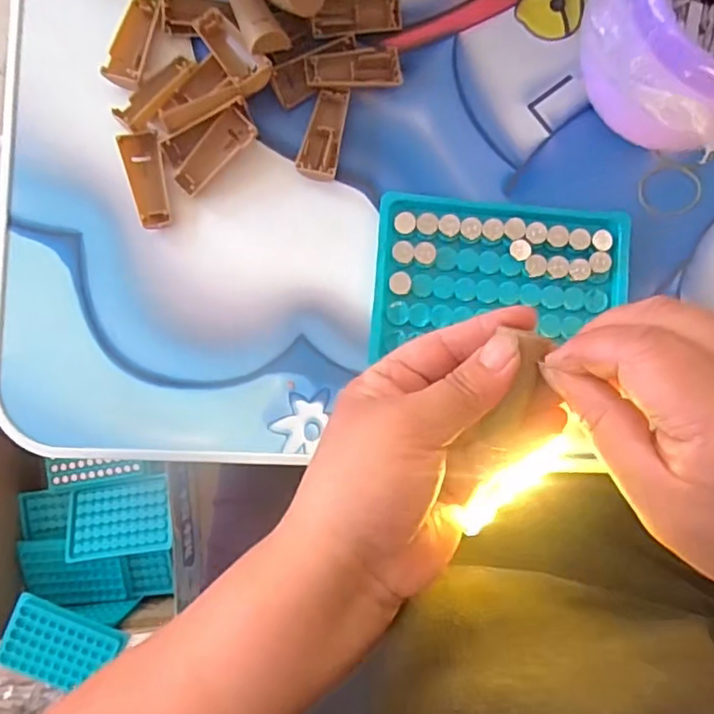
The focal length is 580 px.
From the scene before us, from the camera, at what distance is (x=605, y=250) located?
0.306 m

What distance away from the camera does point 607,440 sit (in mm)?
215

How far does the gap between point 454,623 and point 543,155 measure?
0.241 m

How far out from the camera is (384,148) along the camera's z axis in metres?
0.317

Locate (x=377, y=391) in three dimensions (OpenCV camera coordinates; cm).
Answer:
(0.8, 1.4, 24.4)

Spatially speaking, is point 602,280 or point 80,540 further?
point 80,540

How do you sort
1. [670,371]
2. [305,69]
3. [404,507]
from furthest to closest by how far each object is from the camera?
1. [305,69]
2. [404,507]
3. [670,371]

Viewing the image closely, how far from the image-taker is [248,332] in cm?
31.0

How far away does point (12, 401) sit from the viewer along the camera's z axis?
12.03 inches

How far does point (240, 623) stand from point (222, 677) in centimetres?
1.9

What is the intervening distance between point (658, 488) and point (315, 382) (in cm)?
16.9

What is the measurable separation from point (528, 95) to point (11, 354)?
31.1 centimetres

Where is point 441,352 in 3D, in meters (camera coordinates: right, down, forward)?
(0.037, -0.002, 0.252)

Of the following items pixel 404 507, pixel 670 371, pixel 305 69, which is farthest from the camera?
pixel 305 69

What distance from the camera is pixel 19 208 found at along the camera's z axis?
12.21 inches

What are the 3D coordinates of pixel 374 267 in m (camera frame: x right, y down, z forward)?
(0.009, -0.047, 0.305)

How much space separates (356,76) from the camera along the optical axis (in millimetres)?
309

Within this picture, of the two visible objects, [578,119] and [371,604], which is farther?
[578,119]

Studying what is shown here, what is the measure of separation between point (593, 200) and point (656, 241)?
40 mm

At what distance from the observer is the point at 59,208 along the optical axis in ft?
1.022

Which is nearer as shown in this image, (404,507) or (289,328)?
(404,507)

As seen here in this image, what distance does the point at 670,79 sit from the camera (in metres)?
0.246

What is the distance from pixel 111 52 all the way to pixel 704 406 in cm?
32.5
